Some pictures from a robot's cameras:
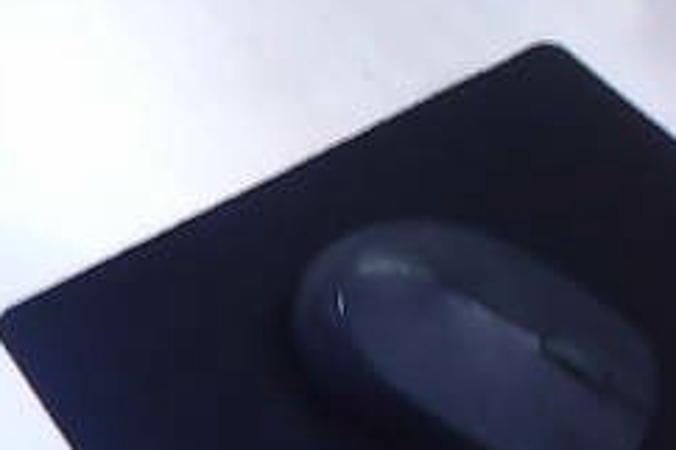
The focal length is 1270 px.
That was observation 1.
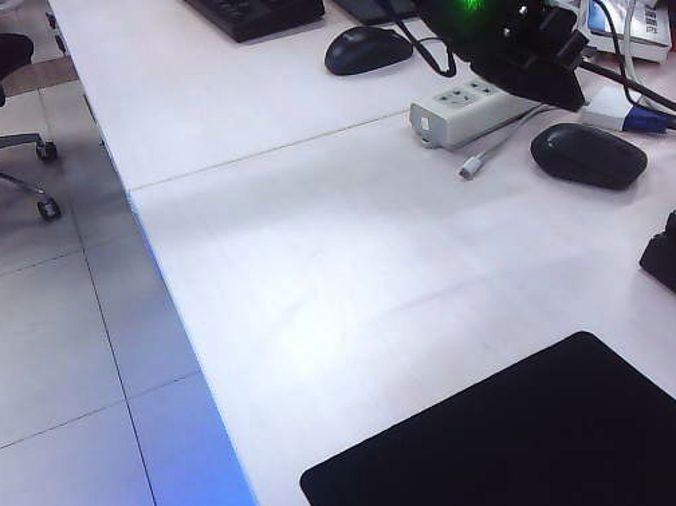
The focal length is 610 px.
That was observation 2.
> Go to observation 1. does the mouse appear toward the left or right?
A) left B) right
B)
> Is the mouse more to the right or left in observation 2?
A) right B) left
A)
